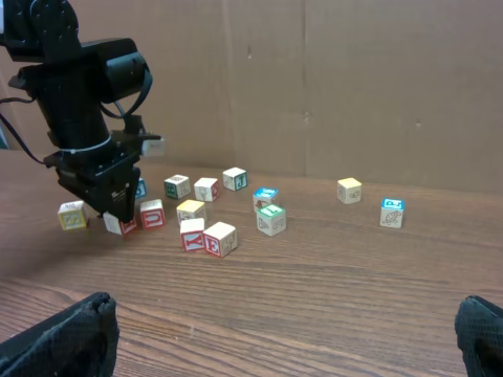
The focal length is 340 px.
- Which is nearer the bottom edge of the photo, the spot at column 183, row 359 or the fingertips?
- The spot at column 183, row 359
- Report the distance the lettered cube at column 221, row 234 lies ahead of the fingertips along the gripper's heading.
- Approximately 287 millimetres
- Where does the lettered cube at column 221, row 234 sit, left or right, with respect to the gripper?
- Left
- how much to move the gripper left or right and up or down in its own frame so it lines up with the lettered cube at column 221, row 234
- 92 millimetres left, then 157 millimetres down
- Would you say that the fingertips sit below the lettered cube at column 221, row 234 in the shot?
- Yes
